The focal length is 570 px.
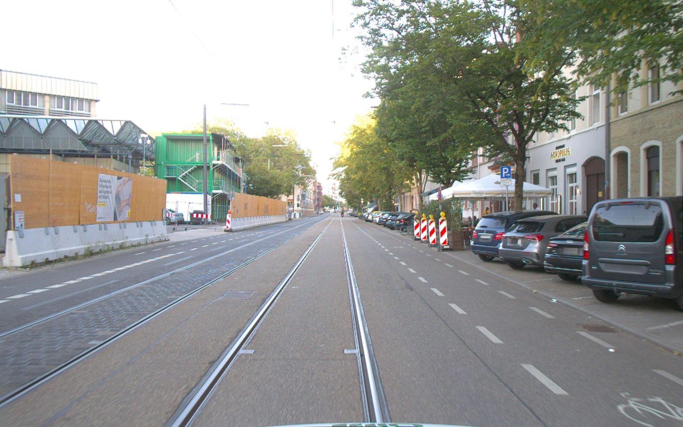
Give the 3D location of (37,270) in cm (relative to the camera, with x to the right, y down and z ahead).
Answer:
(-877, 163, 1625)

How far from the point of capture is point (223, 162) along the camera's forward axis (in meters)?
58.2

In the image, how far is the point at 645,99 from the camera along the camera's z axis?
66.9 feet

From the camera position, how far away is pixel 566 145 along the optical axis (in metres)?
27.2

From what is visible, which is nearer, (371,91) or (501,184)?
(501,184)

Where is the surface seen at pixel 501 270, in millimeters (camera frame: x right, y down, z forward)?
(4211, 1568, 15657)

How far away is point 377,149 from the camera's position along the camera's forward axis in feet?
185

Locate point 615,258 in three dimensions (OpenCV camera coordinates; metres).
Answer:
(4.49, 0.77, 9.62)

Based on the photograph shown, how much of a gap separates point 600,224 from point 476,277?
15.5ft

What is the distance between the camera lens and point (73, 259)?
749 inches

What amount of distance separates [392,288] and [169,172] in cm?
5210

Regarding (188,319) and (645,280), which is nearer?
(188,319)

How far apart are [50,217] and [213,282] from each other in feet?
27.5

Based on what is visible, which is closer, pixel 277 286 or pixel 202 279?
pixel 277 286

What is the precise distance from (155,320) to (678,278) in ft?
25.5

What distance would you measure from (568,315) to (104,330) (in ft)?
22.9

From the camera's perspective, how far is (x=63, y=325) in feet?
25.9

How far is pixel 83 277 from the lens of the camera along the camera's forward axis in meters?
13.8

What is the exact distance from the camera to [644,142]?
801 inches

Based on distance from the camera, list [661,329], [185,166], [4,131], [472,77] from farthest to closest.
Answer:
[185,166]
[4,131]
[472,77]
[661,329]

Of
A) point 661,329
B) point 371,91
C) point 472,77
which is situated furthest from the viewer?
point 371,91

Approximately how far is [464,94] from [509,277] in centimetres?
771

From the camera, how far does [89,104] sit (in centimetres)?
6966
